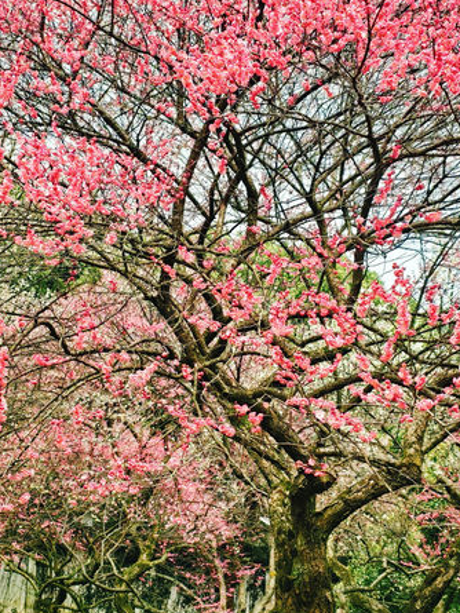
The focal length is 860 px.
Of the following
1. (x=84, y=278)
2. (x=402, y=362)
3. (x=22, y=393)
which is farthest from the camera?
(x=22, y=393)

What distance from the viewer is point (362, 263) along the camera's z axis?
26.6ft

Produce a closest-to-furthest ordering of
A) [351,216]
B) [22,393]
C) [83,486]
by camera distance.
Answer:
[351,216], [22,393], [83,486]

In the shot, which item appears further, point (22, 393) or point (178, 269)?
point (22, 393)

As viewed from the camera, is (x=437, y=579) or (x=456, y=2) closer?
(x=456, y=2)

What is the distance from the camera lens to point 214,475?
17.1 meters

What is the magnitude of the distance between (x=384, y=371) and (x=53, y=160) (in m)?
3.28

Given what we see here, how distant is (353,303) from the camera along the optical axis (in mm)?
7848

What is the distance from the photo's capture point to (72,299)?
16668mm

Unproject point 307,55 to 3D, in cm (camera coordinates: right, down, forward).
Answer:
(72, -233, 805)

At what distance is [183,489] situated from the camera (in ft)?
51.3

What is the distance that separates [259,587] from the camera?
28.1 m

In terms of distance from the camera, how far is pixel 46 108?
8422 mm

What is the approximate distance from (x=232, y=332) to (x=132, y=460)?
583cm

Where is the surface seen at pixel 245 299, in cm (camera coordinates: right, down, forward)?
(13, -6, 715)

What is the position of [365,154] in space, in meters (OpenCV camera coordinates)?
(1.45, -1.62, 9.31)

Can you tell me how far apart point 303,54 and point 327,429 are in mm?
3404

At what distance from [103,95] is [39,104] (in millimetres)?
678

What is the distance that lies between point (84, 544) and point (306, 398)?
43.2 ft

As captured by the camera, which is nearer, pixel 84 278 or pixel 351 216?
pixel 351 216

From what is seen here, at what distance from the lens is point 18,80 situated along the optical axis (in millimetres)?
8165

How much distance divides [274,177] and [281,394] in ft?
8.23

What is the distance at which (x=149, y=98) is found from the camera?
28.0 ft
